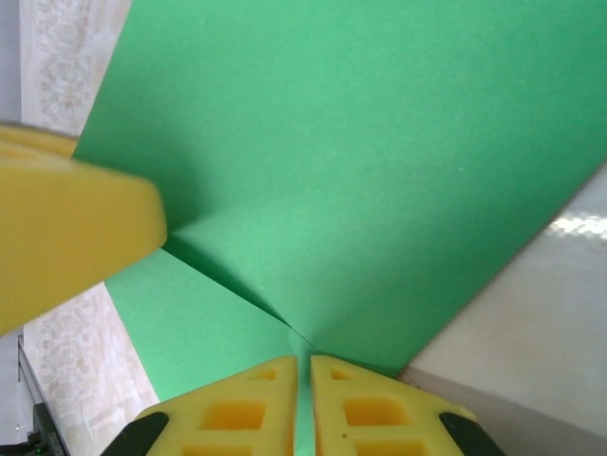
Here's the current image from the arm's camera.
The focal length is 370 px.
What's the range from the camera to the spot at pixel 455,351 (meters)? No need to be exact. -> about 0.08 m
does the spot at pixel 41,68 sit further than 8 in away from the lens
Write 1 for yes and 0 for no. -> 1
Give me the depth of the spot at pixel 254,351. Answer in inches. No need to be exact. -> about 4 in
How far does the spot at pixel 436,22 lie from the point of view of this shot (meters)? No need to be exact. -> about 0.07 m
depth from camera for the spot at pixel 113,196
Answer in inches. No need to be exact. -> about 3 in
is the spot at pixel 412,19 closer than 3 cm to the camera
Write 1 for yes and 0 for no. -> 0
